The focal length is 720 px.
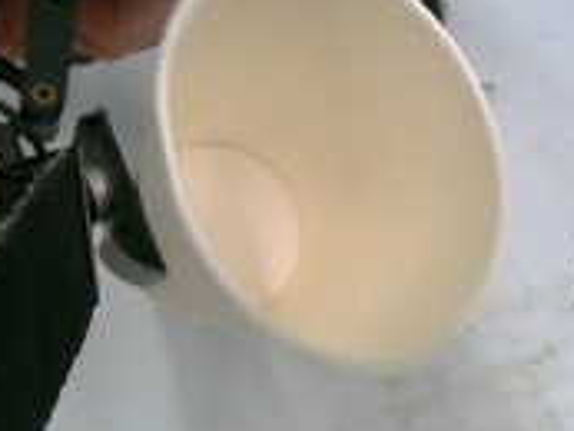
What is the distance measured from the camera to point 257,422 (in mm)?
248

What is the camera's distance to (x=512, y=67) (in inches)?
14.70

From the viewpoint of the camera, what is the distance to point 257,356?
0.26m

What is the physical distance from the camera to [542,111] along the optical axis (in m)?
0.35

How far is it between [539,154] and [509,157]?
0.049ft

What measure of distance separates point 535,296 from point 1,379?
245 millimetres

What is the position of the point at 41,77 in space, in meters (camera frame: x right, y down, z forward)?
(-0.054, -0.030, 0.160)

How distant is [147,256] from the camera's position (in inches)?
6.19

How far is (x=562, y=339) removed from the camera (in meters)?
0.27

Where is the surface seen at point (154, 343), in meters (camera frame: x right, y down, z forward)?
(-0.049, 0.047, 0.265)

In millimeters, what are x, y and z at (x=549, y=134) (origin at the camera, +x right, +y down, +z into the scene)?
(125, -39, 344)

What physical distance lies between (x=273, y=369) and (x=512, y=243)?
0.380 feet

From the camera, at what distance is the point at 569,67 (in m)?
0.38

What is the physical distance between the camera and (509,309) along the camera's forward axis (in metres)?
0.28

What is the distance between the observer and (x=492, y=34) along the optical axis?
15.34 inches
